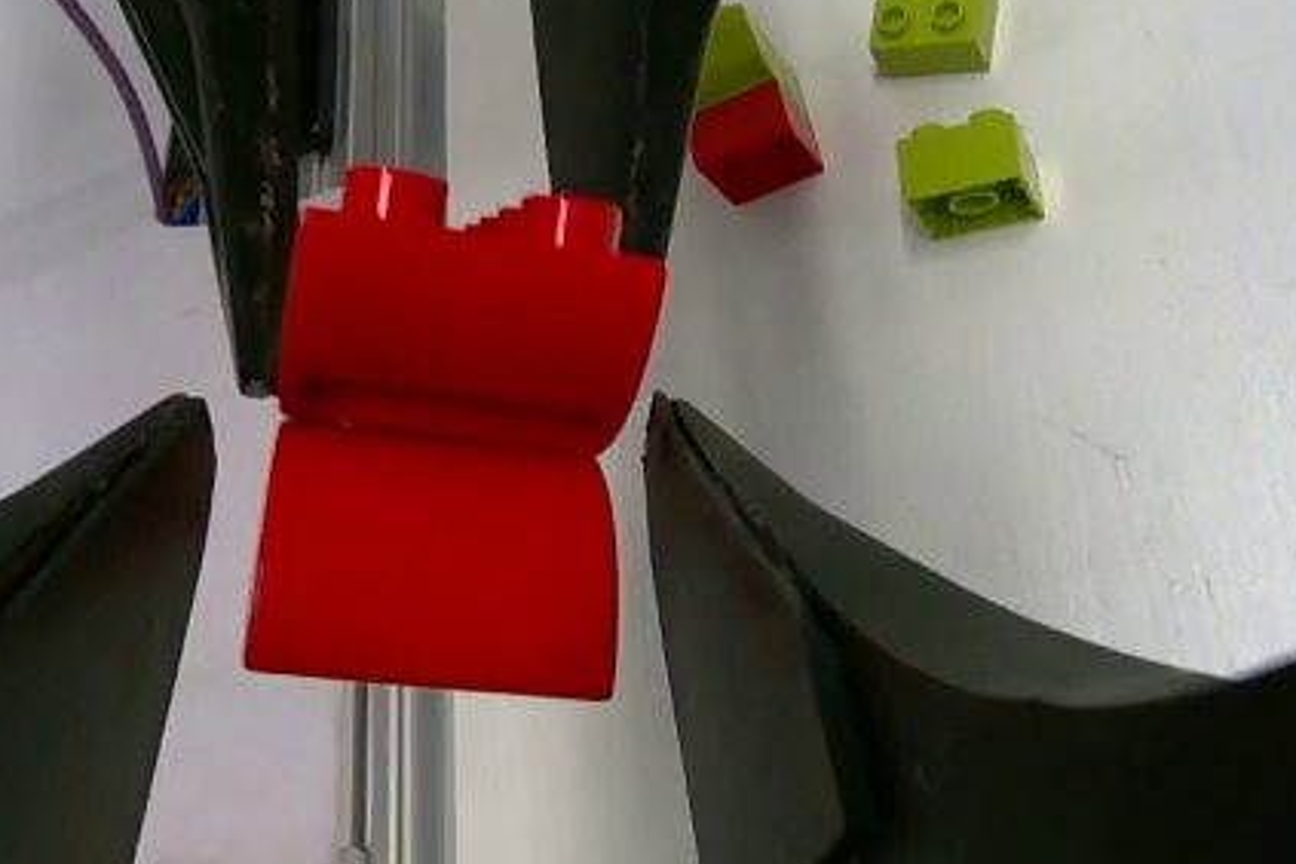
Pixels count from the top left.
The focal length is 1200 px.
Suppose a light puff of air blows the green lego located at (963, 176) slightly toward the camera's left. Do the green lego located at (963, 176) and the red lego located at (755, 145) end up closer together or further apart?
Answer:
closer together
Shifting my gaze from the red lego located at (755, 145) to the green lego located at (963, 176) in this shot, do my eyes move left or right?
Answer:
right
